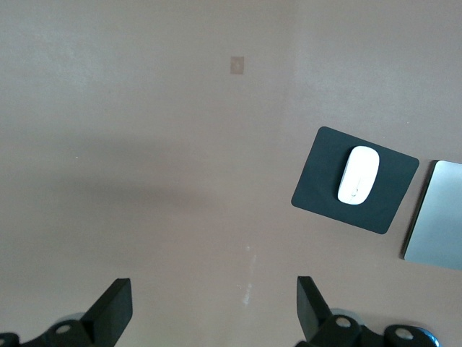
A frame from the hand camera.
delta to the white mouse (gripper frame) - right 24.4 cm / up 3.6 cm / forward 35.6 cm
